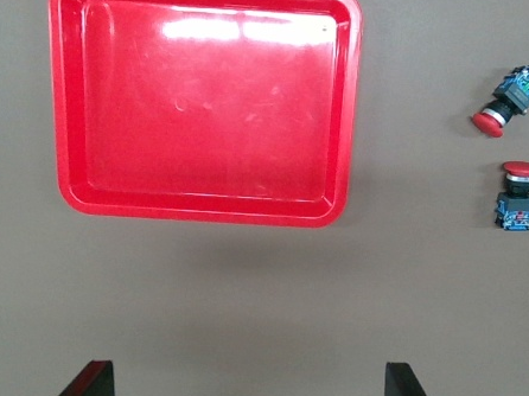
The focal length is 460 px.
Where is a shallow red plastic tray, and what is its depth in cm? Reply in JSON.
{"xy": [206, 89], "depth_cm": 52.6}
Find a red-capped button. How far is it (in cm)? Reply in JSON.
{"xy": [483, 121], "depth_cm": 50.8}
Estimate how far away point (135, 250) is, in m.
0.572
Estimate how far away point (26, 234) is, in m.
0.568
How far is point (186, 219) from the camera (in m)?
0.534
